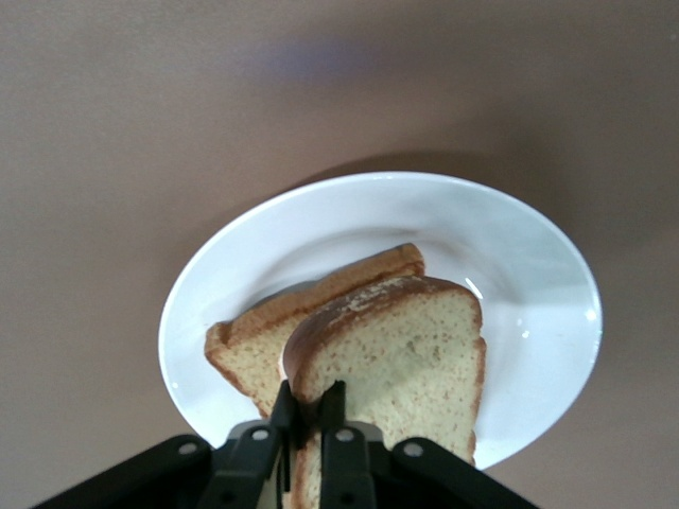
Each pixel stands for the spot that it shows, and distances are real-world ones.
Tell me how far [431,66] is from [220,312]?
0.495 feet

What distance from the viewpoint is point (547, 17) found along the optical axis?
161mm

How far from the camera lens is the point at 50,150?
7.32 inches

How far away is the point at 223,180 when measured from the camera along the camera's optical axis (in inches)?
7.65

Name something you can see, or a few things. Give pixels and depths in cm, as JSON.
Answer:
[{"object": "brown bread slice", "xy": [256, 344], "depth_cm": 19.5}, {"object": "white plate", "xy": [350, 217], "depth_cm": 18.2}]

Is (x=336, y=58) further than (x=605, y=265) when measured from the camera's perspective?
No

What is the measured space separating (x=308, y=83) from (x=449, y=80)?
6.0cm

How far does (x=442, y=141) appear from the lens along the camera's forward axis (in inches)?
7.35

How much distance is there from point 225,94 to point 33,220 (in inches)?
4.73

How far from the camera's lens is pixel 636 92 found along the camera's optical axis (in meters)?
0.176

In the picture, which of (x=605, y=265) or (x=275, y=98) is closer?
(x=275, y=98)

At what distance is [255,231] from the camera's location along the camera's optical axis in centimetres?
18.2

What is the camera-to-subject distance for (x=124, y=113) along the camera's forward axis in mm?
178

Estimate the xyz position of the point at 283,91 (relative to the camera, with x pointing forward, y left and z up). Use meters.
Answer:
(0.174, 0.025, 0.070)

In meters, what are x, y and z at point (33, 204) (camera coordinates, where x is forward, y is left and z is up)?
(0.200, 0.152, 0.026)

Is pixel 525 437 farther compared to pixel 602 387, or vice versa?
pixel 602 387

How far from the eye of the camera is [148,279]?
22.3 centimetres

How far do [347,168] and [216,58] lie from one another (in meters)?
0.071
